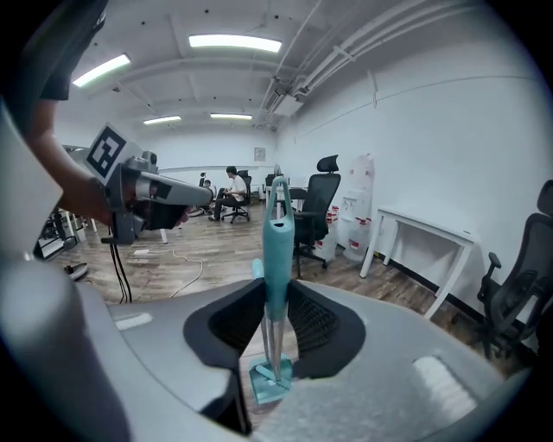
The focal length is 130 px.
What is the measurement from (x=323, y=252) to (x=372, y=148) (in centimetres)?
153.7

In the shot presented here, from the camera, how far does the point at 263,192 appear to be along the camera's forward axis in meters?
5.267

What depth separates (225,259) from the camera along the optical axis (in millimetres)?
1504

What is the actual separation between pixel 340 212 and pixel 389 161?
95.7 cm

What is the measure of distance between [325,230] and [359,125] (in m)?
1.703

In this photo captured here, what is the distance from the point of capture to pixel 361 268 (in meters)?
1.310

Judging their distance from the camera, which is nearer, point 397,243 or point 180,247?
point 397,243

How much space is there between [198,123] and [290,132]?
131.75 inches

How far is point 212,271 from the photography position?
4.160ft

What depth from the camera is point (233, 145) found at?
14.643ft

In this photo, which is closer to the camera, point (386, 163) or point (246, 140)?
point (386, 163)

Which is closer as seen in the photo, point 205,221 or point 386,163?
point 386,163

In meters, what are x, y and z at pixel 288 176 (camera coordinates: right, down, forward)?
(0.364, -1.338, 4.129)

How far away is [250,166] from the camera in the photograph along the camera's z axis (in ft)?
16.072

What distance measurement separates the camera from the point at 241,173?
9.248 feet

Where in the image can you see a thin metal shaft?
[277, 337]

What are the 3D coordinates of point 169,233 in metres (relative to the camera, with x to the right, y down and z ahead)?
(-2.005, 0.300, 2.030)

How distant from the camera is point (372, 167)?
1445mm
